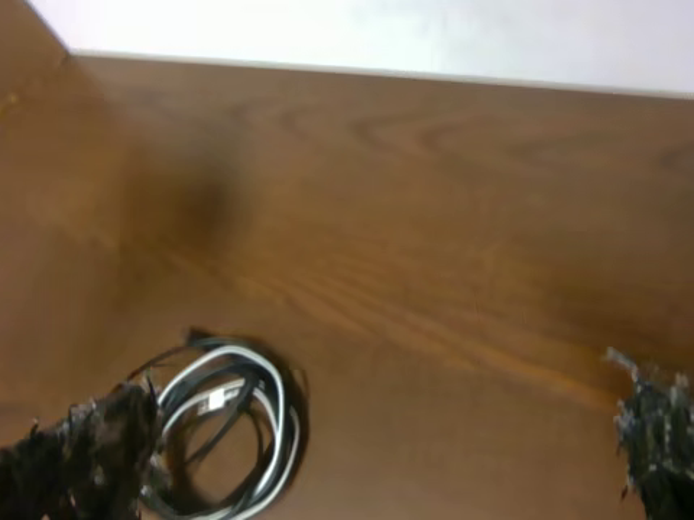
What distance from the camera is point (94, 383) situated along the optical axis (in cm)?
47.4

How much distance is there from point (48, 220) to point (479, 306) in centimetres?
58.0

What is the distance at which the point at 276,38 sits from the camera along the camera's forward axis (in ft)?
2.16

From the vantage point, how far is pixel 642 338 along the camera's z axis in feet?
1.12

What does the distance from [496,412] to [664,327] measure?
14.4cm

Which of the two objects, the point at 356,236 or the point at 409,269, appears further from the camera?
the point at 356,236

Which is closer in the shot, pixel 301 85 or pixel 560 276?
pixel 560 276

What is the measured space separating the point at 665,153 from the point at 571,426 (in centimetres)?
28.1

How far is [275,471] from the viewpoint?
35.3cm

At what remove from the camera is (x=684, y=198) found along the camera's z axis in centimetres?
39.2

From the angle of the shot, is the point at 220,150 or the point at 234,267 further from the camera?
the point at 220,150

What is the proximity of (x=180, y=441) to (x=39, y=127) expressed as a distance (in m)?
0.66

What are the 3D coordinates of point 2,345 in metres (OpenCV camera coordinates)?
(-0.380, 0.095, 0.541)

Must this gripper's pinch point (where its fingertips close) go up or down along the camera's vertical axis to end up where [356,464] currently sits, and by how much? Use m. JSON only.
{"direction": "down", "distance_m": 0.121}

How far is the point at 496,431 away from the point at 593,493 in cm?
7.2

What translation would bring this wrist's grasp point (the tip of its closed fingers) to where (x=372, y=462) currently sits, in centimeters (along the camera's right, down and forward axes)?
(1.4, 11.8, 25.8)

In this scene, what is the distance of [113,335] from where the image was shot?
502mm

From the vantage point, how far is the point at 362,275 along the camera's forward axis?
0.45m

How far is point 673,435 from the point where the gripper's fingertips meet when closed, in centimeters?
5.2

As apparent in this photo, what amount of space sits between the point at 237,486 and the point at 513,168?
38.4 cm

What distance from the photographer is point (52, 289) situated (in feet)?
1.87

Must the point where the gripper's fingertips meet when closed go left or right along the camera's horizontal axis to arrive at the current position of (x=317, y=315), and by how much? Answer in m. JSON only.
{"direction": "left", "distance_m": 0.033}

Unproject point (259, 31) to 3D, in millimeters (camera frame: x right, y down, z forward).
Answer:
(-122, -323, 665)

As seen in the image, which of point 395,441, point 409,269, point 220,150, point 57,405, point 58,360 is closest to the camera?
point 395,441

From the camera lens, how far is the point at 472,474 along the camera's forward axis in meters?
0.33

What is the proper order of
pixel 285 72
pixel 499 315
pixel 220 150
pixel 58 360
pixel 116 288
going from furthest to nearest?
pixel 285 72, pixel 220 150, pixel 116 288, pixel 58 360, pixel 499 315

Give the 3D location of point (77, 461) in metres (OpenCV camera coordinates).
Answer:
(-0.043, 0.033, 0.078)
